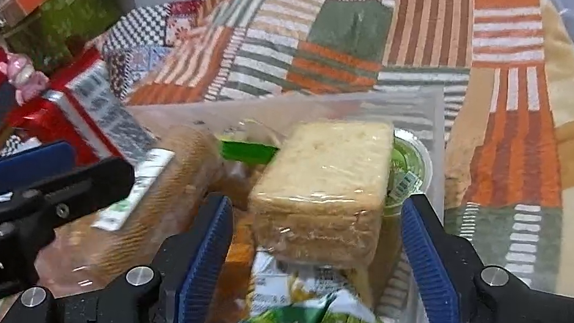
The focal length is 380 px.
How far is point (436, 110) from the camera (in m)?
0.201
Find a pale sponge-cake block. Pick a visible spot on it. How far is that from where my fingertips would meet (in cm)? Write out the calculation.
Where the fingertips would meet: pixel (317, 216), depth ≈ 12.9 cm
Pale sponge-cake block: pixel (316, 201), depth ≈ 14.8 cm
Forward = object depth - fingertip depth = 14.8 - 12.9 = 1.9 cm
Right of the fingertips ≈ 0.0 cm
Down from the fingertips ≈ -0.1 cm
Distance = √(forward² + right² + down²) = √(1.9² + 0.0² + (-0.1)²) = 1.9 cm
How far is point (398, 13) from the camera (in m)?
0.540
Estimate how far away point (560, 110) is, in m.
0.326
